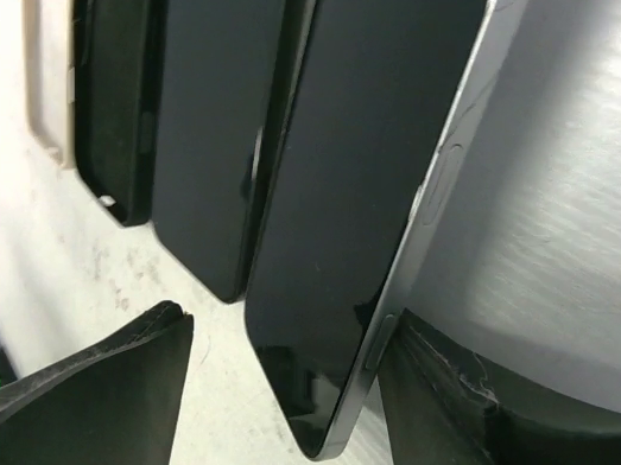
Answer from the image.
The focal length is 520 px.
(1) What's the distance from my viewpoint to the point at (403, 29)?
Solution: roughly 11.5 cm
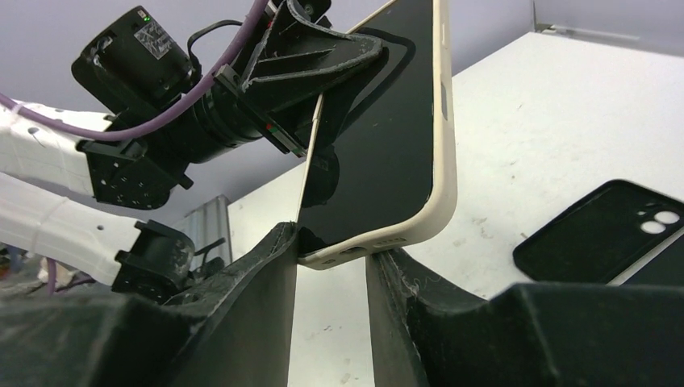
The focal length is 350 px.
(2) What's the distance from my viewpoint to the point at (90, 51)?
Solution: roughly 23.6 cm
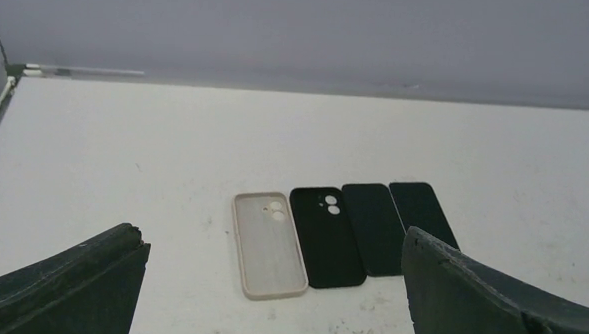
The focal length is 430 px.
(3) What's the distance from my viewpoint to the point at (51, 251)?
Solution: roughly 47.8 cm
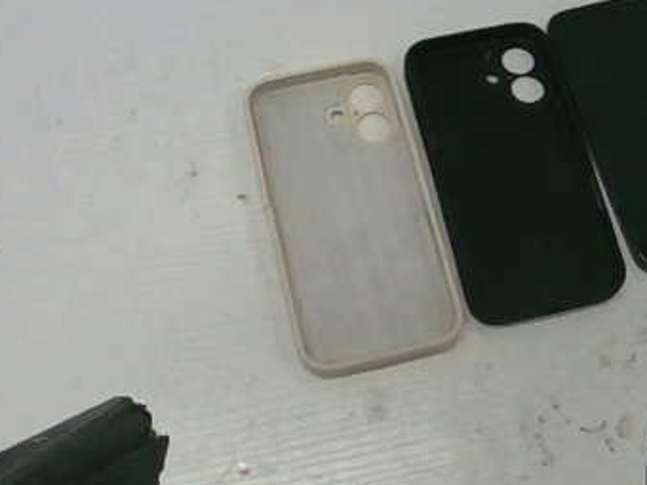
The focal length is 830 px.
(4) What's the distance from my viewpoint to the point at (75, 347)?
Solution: roughly 38.0 cm
